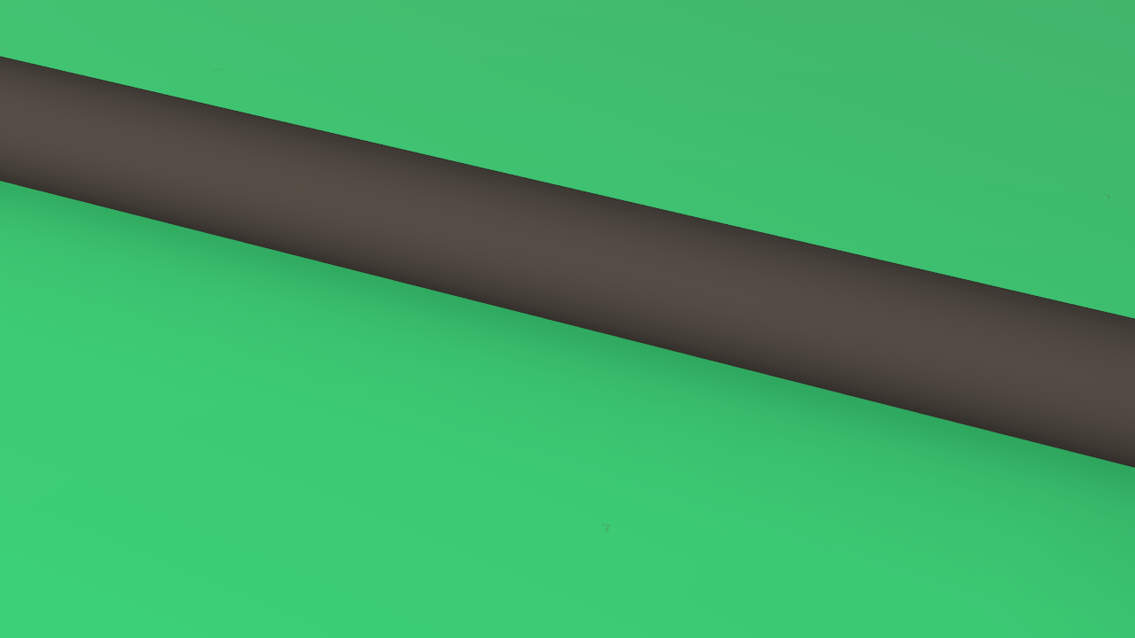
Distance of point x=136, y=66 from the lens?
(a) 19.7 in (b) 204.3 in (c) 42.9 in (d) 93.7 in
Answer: a
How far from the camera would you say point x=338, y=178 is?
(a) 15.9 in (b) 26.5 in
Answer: a
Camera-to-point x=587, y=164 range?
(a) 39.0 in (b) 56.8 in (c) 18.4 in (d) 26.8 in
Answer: c
